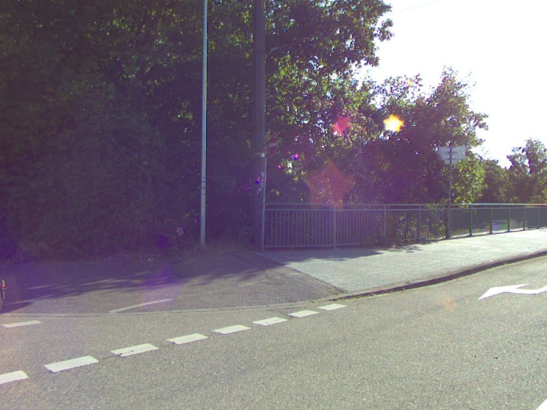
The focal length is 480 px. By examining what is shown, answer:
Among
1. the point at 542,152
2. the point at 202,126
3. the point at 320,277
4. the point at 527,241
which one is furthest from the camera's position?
the point at 542,152

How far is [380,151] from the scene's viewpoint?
66.0ft

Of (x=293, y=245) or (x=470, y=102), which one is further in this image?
(x=470, y=102)

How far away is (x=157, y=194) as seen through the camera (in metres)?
13.2

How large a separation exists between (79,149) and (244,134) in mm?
4707

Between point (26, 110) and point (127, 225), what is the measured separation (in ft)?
12.2

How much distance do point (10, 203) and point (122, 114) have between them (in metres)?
3.56

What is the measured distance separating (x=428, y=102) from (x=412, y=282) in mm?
12044

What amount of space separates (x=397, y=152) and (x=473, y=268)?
898cm

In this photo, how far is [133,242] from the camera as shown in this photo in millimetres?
12281

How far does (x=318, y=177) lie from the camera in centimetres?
2194

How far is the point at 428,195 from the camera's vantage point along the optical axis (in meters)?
20.8

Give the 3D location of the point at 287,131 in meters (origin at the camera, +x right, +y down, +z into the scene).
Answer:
(0.44, -2.46, 16.86)

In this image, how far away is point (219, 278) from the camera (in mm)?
9428

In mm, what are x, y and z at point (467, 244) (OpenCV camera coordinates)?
(6121, 1206, 16208)

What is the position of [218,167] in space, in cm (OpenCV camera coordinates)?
(-163, -105, 1389)

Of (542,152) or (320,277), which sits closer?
(320,277)

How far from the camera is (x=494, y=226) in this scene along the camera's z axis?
23.3m

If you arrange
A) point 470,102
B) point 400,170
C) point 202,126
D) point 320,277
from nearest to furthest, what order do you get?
1. point 320,277
2. point 202,126
3. point 400,170
4. point 470,102

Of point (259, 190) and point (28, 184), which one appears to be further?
point (259, 190)

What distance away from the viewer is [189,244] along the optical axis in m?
13.1

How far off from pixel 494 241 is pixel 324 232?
686 cm

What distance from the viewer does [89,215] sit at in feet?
37.0
